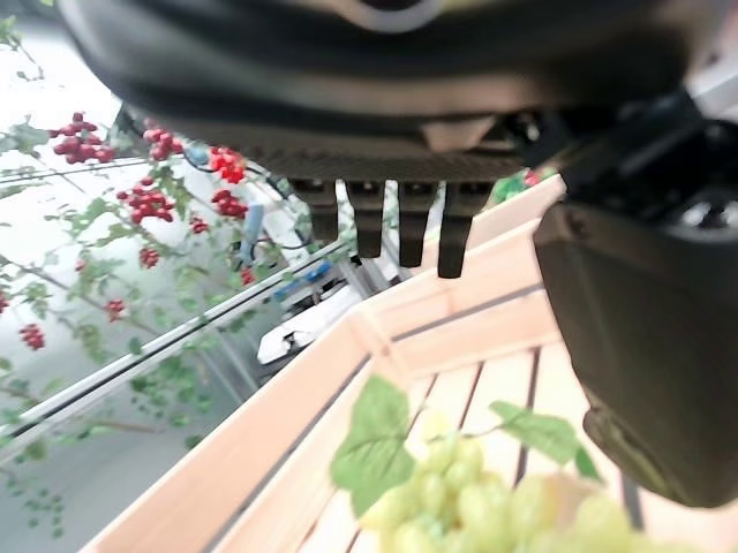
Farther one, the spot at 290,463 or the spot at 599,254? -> The spot at 290,463.
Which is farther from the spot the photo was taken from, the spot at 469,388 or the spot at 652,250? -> The spot at 469,388.
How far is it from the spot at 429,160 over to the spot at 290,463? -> 12.4 inches.
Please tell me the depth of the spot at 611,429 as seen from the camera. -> 3.8 inches.
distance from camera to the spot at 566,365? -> 10.8 inches.
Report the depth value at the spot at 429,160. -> 2.5 inches.
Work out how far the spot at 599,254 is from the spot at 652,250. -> 0.4 inches.
